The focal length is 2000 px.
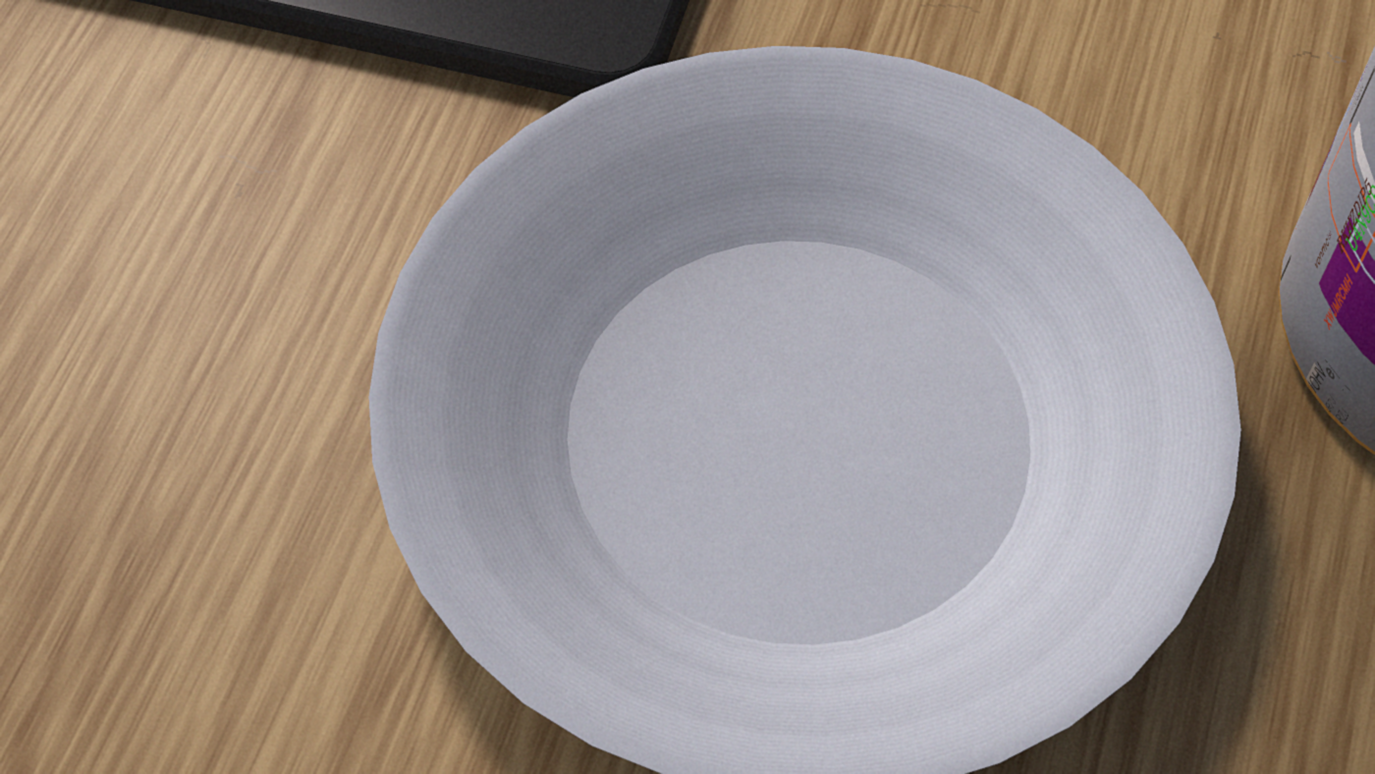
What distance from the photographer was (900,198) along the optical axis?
0.36 metres

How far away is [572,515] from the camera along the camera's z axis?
0.33 meters

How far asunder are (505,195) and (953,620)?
0.346 ft

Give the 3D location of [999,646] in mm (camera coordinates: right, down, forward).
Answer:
(48, 40, 310)

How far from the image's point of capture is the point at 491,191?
346 mm

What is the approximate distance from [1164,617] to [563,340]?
4.38 inches

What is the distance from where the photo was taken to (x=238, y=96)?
38.2cm

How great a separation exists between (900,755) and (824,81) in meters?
0.13

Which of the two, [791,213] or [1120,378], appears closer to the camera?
[1120,378]

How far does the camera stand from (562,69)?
0.38 meters

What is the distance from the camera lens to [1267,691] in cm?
31.9

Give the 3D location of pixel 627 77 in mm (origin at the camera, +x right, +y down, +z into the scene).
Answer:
(-11, -55, 357)

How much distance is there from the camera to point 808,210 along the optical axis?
0.36 meters

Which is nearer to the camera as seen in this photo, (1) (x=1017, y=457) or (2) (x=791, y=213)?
(1) (x=1017, y=457)

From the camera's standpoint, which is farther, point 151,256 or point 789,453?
point 151,256

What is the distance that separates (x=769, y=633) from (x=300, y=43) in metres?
0.15

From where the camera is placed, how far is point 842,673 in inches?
12.29

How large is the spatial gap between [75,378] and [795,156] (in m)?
0.13

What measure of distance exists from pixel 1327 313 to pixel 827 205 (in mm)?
88

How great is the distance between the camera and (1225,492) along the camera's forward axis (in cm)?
31.4

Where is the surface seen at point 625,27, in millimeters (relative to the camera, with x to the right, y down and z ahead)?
(-12, -68, 379)
